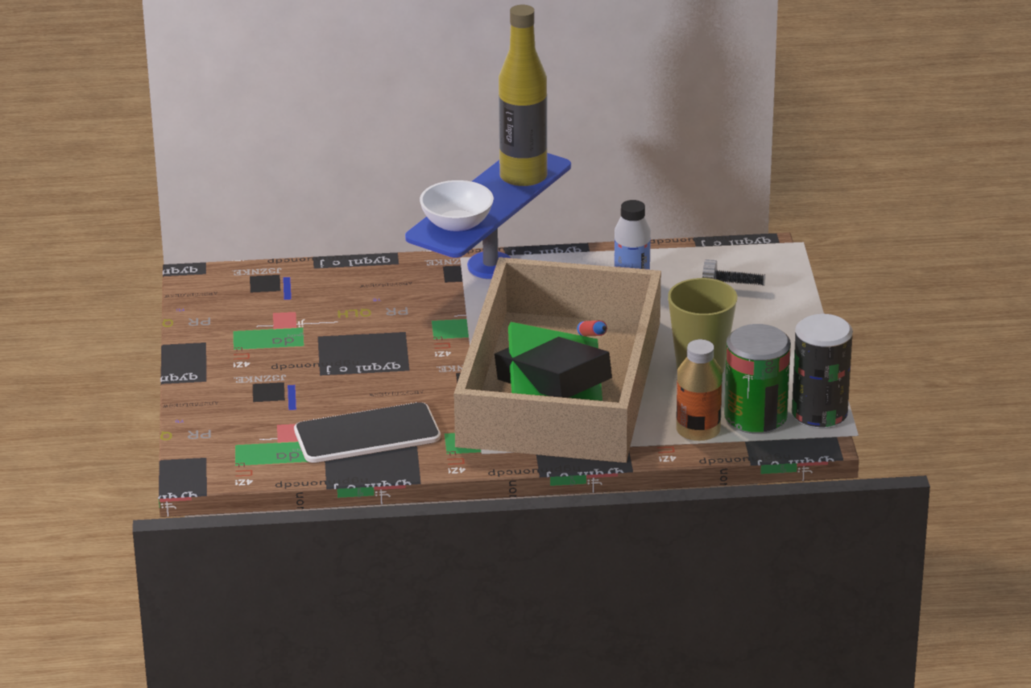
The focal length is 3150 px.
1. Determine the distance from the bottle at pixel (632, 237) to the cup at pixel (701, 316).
0.22m
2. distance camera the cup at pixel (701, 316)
3.69m
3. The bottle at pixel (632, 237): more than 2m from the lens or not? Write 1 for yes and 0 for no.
1
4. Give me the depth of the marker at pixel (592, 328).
3.69m
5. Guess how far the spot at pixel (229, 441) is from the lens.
3.66m
